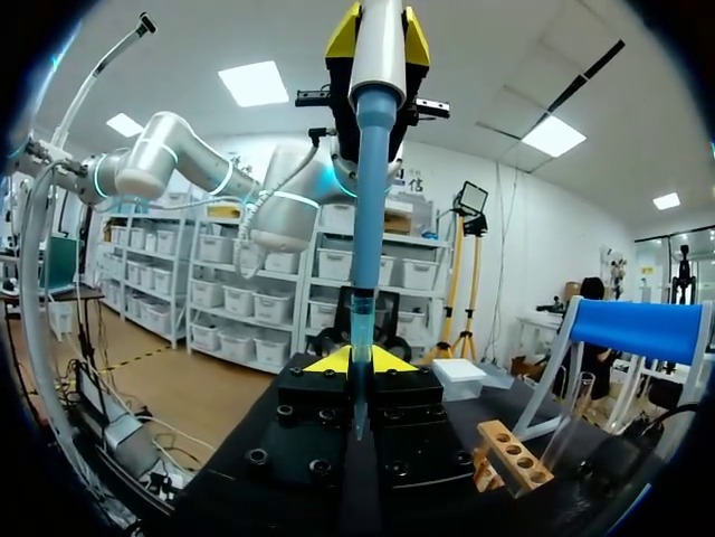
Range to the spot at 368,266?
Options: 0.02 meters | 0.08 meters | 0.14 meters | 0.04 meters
0.08 meters
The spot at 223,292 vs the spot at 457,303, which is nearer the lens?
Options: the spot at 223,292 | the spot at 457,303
the spot at 223,292
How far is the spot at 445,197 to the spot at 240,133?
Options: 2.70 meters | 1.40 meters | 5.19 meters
2.70 meters
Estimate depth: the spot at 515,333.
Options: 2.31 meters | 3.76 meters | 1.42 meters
2.31 meters
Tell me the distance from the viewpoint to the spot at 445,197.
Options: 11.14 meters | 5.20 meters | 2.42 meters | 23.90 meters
2.42 meters
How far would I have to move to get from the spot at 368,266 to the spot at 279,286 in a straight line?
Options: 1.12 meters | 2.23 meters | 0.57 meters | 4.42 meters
2.23 meters
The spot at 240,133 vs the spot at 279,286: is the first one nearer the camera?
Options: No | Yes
No
